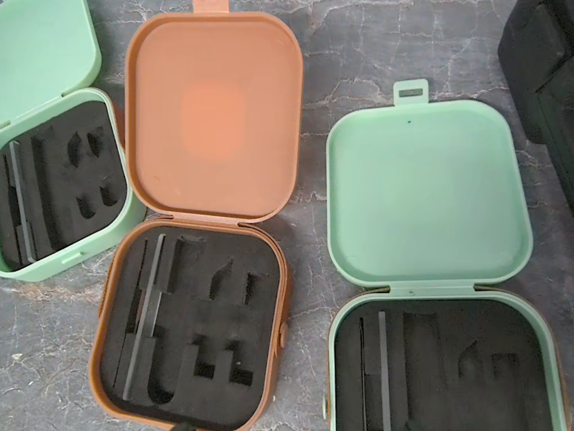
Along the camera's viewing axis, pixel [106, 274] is 252 mm out.
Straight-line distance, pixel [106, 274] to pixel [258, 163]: 125 mm.
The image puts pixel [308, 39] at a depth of 280 mm.
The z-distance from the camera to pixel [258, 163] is 223 mm.
